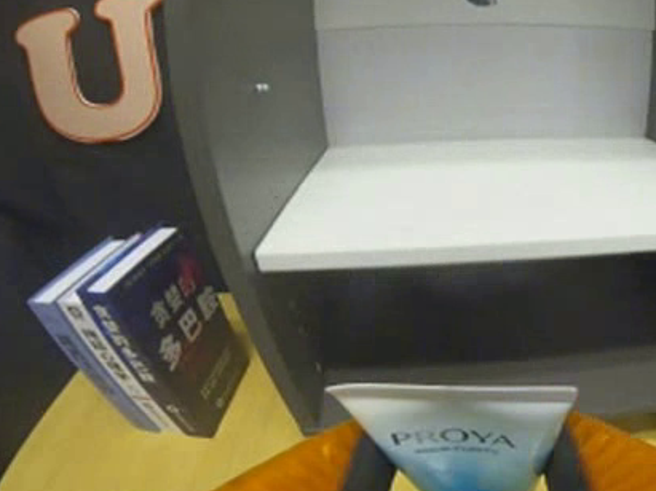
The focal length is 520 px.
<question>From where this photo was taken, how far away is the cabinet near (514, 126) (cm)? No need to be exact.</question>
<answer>57 cm.</answer>
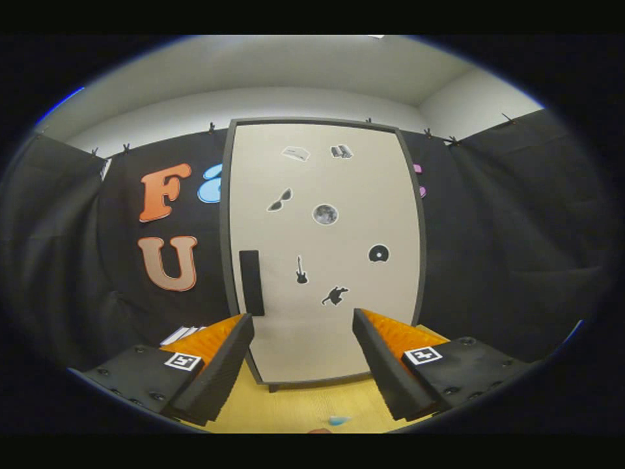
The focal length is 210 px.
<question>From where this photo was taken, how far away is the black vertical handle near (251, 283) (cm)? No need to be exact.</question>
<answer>34 cm.</answer>
